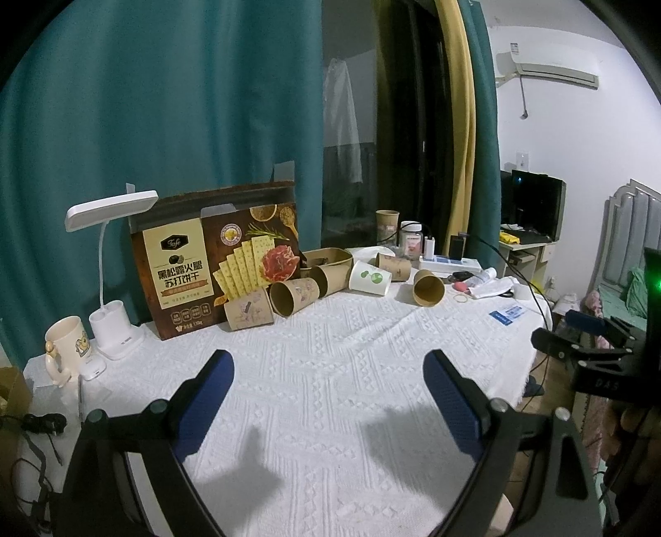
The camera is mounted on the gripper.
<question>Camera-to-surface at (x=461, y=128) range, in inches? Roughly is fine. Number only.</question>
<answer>34</answer>
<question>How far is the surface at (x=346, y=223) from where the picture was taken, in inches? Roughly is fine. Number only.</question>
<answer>62</answer>
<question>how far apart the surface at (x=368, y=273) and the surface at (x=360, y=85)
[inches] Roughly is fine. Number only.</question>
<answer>52</answer>
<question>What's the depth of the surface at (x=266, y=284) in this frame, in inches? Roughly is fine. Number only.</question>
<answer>21</answer>
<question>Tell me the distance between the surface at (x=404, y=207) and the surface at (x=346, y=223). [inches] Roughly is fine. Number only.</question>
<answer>17</answer>
